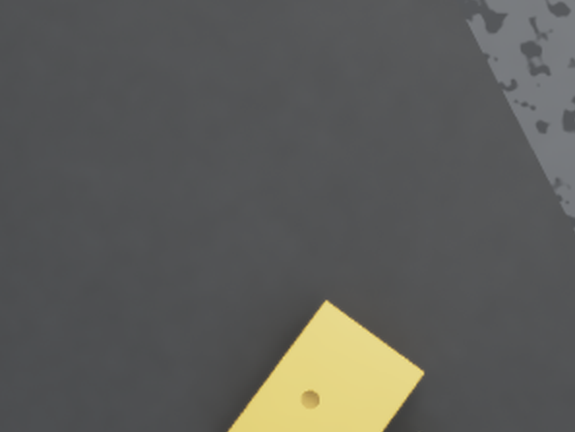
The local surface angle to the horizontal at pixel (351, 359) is 0 degrees.
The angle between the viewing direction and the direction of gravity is 13 degrees.
